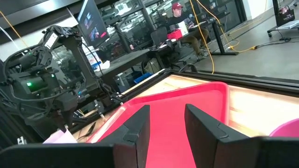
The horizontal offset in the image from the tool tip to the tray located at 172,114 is 0.050 m right.
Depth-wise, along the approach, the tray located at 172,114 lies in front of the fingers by 0.313 m.
